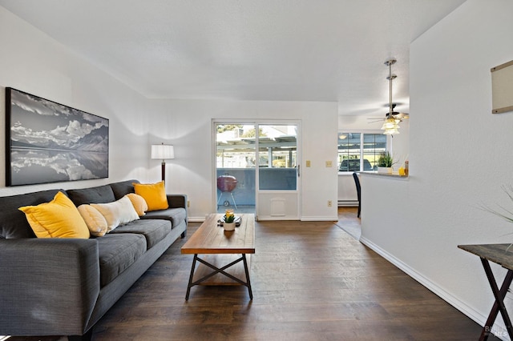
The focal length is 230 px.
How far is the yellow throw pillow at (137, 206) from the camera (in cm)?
298.6
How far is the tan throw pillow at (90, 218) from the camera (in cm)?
211.5
